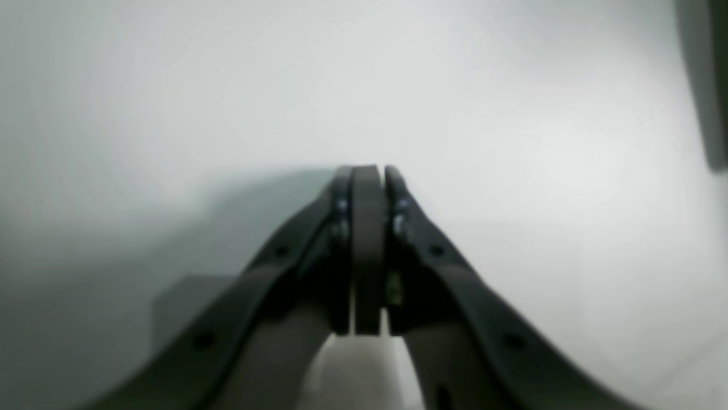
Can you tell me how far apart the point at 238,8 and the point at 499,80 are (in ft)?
0.287

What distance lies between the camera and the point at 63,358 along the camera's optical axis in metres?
0.136

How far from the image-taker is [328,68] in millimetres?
127

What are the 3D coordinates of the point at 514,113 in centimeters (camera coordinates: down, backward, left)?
(-3.0, -13.0, -5.0)

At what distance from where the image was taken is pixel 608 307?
0.137 metres

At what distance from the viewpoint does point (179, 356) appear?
6.1 centimetres

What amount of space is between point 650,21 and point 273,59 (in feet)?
0.407

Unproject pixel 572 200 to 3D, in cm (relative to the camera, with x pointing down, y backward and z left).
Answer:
(-0.2, -13.4, -7.0)

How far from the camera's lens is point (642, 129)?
131 millimetres

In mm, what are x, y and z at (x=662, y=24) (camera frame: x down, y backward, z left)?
(-59, -128, -98)

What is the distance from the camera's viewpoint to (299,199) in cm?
13.2

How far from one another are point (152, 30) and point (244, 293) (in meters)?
0.101

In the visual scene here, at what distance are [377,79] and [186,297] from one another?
0.097 m

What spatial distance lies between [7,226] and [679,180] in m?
0.228

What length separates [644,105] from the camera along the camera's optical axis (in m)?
0.130

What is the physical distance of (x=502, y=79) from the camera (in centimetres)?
12.9

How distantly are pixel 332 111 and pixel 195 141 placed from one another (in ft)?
0.152

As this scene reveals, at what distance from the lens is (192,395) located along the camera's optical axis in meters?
0.054
